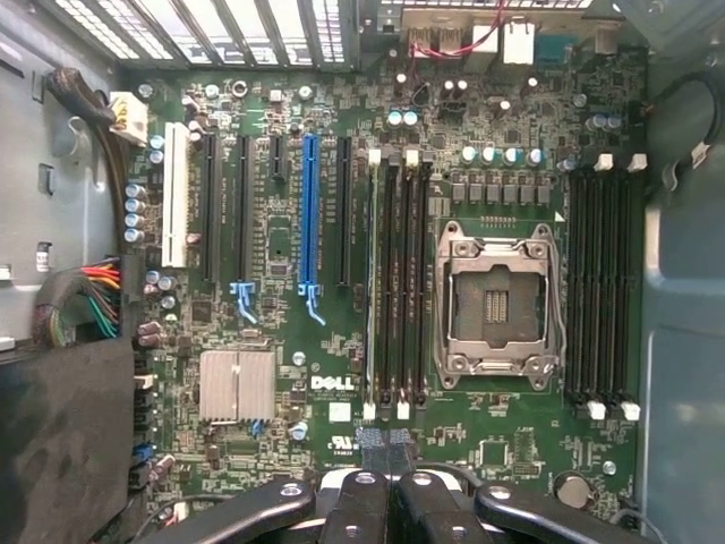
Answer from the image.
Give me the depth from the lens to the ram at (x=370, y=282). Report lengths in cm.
Maybe 27.5 centimeters.
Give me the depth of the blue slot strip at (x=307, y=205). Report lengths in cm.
Maybe 27.1 centimeters.
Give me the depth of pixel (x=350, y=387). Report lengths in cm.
Maybe 28.0 centimeters.
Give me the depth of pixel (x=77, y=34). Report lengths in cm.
Maybe 23.7 centimeters.
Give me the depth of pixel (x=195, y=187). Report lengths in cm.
Maybe 28.0 centimeters.
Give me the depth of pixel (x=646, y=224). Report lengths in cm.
Maybe 27.9 centimeters.
